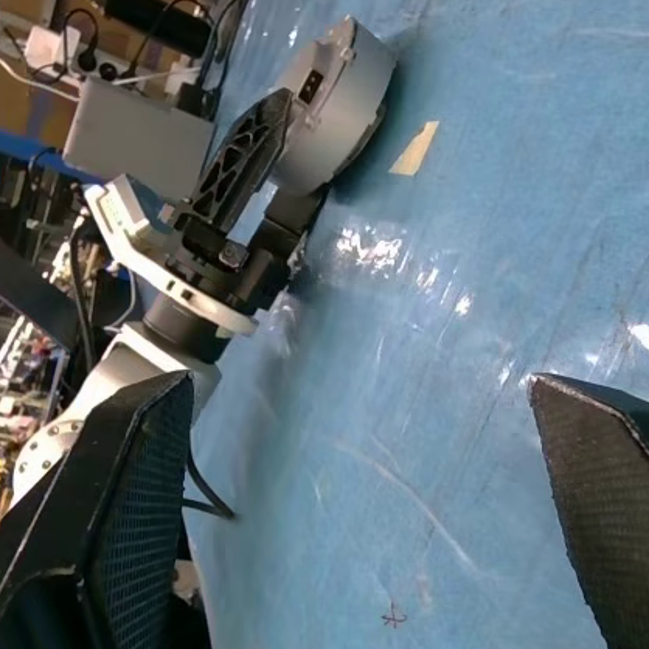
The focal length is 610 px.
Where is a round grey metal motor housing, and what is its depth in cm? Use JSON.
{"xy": [339, 76], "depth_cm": 27.2}
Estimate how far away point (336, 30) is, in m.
0.289
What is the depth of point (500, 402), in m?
0.168
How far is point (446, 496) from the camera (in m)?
0.178
